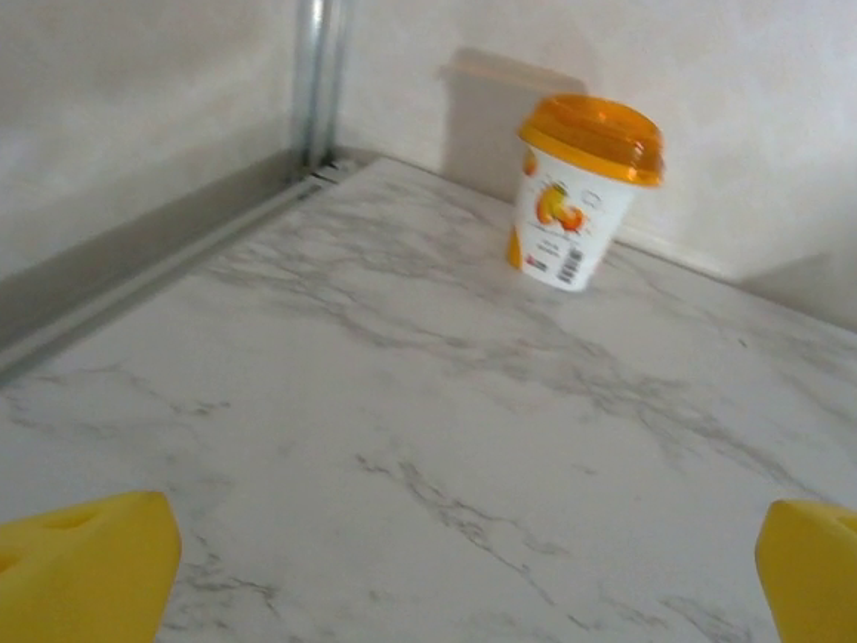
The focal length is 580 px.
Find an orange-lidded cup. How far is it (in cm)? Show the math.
Position in the image: (582, 209)
Endpoints: (578, 290), (595, 98)
Span in the image = √((595 - 578)² + (290 - 98)²) = 193 px
Real span ≈ 12.9 cm
Depth = focal length × real span / span in the image = 580 × 12.9 / 193 = 38.8 cm
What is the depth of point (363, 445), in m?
0.261
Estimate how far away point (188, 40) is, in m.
0.367
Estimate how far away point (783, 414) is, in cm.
36.0
